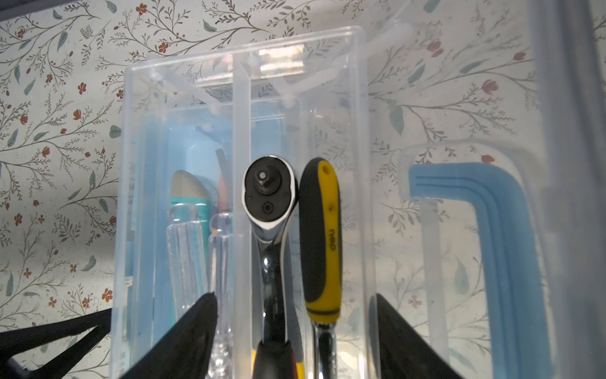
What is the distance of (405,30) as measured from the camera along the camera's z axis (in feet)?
0.82

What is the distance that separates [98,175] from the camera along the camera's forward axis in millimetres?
309

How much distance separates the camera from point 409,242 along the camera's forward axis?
228 mm

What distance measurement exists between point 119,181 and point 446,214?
16.17 inches

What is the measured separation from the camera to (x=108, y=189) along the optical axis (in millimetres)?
303

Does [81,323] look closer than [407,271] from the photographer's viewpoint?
Yes

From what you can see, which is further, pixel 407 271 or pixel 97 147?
pixel 97 147

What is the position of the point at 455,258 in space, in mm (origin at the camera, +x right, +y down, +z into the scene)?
(169, 71, 219)

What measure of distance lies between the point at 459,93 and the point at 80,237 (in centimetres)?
51.9

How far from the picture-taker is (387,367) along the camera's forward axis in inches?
3.07

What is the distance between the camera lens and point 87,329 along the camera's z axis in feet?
0.57

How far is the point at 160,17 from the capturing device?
31.5 cm

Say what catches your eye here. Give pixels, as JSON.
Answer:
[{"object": "clear tray", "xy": [242, 98]}, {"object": "blue arched handle", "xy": [498, 230]}, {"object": "yellow-black handle", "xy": [321, 245]}, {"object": "ratchet", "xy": [270, 193]}]

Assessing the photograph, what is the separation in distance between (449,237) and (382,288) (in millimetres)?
87

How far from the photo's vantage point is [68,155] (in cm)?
32.1

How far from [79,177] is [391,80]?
449mm

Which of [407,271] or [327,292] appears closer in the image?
[327,292]

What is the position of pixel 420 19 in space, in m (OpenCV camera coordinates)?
(0.151, -0.182, 0.248)
